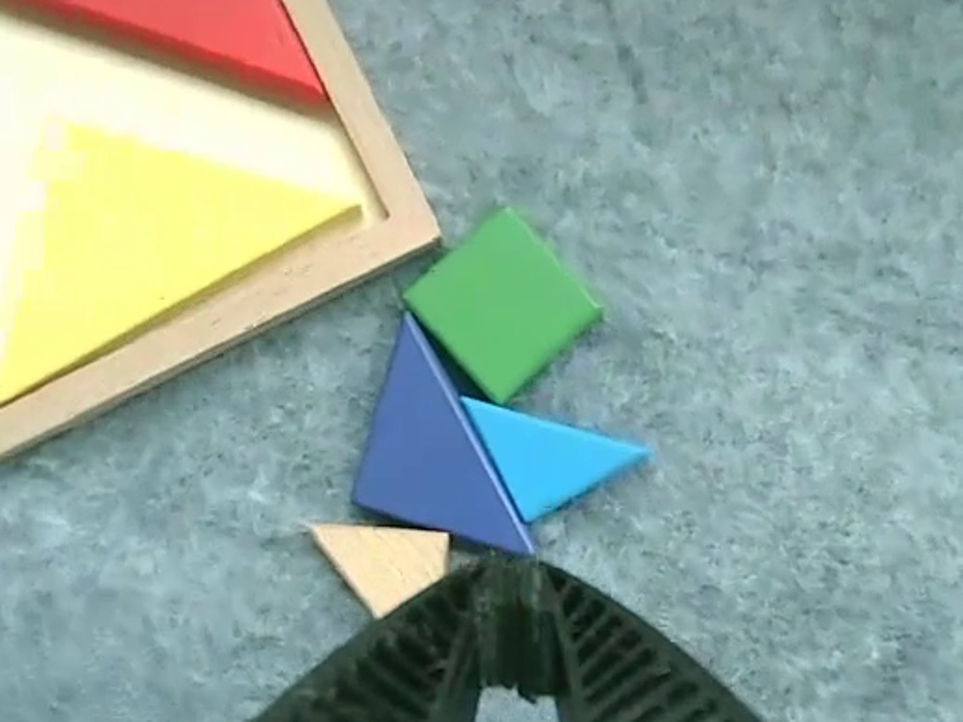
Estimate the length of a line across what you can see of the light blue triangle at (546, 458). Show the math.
Physical size ≈ 2.4 cm
Opposite edges: (529, 521), (556, 422)
Size in pixels = √((556 - 529)² + (521 - 422)²) = 103 px
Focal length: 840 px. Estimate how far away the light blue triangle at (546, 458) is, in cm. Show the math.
Distance = focal length × physical size / size in pixels = 840 × 2.4 / 103 = 19.6 cm
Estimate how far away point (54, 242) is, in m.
0.19
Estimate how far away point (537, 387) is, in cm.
20.8
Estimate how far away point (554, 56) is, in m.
0.21
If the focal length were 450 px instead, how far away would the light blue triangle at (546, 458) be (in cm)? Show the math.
Distance = focal length × physical size / size in pixels = 450 × 2.4 / 103 = 10.5 cm
